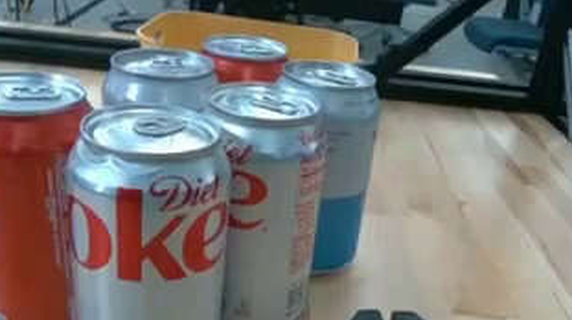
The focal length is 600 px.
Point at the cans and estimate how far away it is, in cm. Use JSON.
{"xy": [160, 199], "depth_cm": 21.7}
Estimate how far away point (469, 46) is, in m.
3.193
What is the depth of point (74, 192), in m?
0.219
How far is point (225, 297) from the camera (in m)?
0.300
